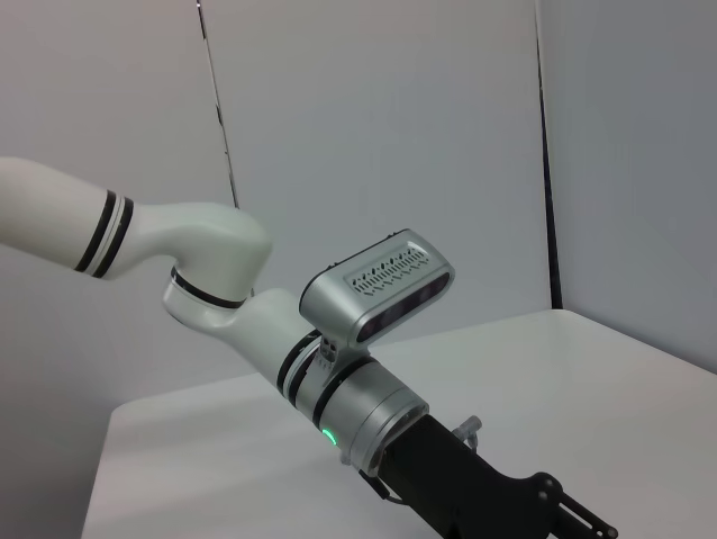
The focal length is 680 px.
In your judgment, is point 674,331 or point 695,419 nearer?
point 695,419

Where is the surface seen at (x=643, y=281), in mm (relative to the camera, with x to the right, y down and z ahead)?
(324, 14, 776)

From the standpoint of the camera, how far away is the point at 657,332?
30.30 inches

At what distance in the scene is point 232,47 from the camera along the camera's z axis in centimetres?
74.3

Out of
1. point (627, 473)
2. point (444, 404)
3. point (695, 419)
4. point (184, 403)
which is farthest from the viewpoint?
point (184, 403)

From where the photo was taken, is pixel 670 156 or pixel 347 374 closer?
pixel 347 374

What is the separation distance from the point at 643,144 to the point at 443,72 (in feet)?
0.81

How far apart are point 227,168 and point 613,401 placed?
474mm

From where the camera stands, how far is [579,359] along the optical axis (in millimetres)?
758

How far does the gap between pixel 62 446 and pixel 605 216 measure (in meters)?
0.69

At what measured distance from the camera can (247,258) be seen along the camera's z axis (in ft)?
1.60

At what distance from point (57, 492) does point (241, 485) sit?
0.33m

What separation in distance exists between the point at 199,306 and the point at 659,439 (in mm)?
391

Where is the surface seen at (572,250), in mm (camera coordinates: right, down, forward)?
(287, -26, 912)

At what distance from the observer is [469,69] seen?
2.724ft

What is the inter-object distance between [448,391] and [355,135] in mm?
316

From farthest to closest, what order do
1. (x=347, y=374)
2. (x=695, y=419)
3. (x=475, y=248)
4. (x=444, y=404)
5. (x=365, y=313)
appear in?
(x=475, y=248) → (x=444, y=404) → (x=695, y=419) → (x=347, y=374) → (x=365, y=313)

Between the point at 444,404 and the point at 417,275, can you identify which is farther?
the point at 444,404

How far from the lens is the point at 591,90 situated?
79.1cm

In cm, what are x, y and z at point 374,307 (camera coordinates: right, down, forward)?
(0.9, 2.2, 39.2)

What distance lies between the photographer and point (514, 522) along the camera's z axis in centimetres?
37.8

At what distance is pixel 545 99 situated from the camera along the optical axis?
87.4 cm

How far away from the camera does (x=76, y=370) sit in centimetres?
77.2
